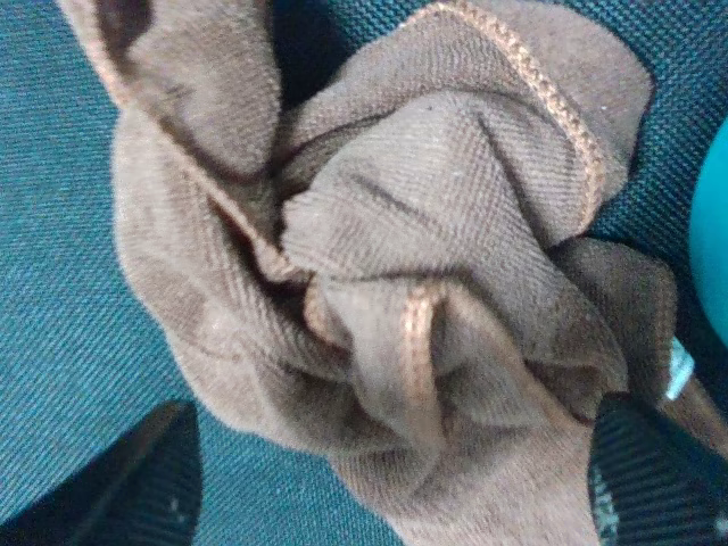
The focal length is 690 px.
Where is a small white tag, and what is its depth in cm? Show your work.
Location: (680, 370)
Edges: (676, 399), (684, 348)
Apparent size = √((684 − 676)² + (399 − 348)²) = 52 px
True size ≈ 1.4 cm
Depth = focal length × true size / apparent size = 690 × 1.4 / 52 = 18.6 cm
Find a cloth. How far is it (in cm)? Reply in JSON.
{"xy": [397, 262], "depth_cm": 12.9}
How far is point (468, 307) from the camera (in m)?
0.13
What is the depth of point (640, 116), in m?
0.17
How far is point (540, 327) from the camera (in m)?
0.14
